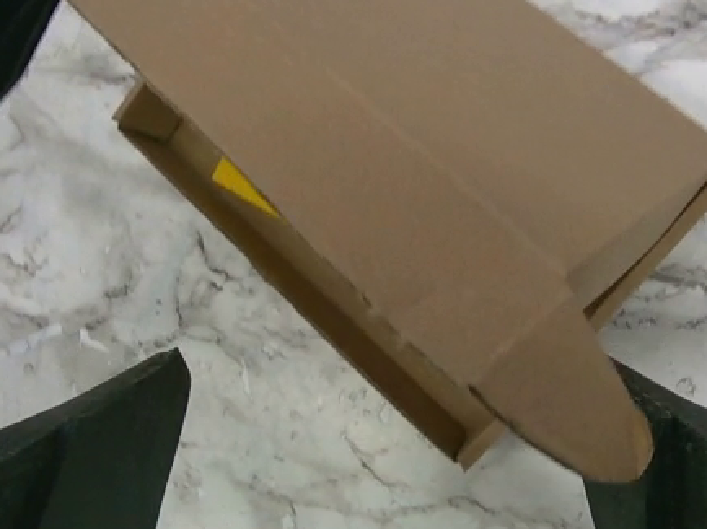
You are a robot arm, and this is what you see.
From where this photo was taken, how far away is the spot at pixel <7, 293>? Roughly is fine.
Roughly 337 millimeters.
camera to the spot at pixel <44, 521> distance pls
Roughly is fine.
I'd say 92 millimeters.
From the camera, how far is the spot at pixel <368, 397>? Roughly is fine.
It's about 260 millimeters away.
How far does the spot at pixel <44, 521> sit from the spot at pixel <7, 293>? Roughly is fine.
~279 millimeters
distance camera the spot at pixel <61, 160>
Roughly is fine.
Around 329 millimeters.
